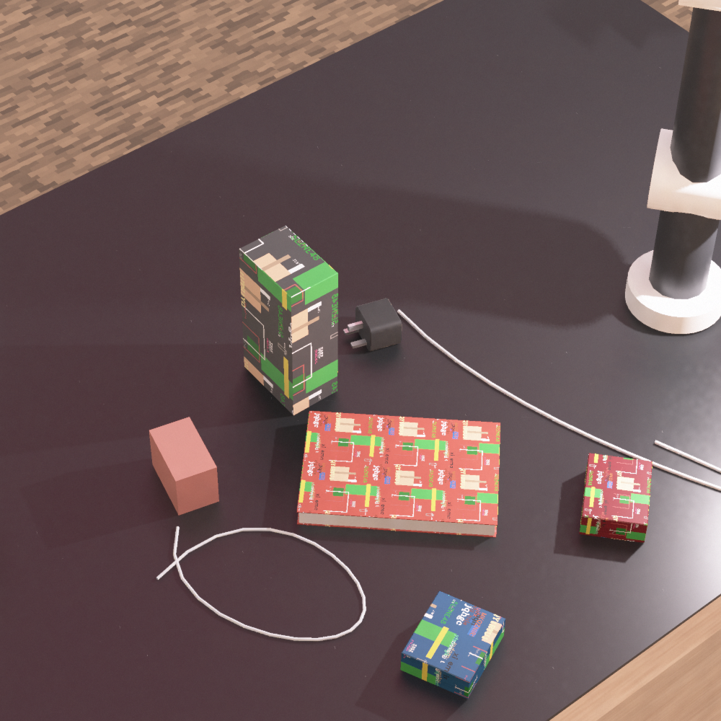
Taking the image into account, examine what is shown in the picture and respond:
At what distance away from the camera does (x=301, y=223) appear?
227.7cm

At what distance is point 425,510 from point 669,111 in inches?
29.42

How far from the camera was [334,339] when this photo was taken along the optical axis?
2.028 metres

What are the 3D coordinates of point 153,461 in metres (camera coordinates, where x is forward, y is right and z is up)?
(2.001, -0.217, -0.106)

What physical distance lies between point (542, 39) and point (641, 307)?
53.3cm

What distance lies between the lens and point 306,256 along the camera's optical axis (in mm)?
1976

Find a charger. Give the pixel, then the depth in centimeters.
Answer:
[376, 325], 210.9 centimeters

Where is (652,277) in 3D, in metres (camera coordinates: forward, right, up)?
(2.155, 0.329, 0.093)

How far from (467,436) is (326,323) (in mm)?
192

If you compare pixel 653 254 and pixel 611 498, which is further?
pixel 653 254

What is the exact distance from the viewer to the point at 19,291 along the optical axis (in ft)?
7.189

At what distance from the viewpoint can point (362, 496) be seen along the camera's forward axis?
196.2 cm

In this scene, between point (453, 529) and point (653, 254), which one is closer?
point (453, 529)

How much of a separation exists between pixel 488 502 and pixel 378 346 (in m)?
0.258

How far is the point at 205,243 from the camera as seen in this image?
2251 millimetres

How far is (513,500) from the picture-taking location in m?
1.987

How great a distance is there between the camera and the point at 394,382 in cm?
210.0
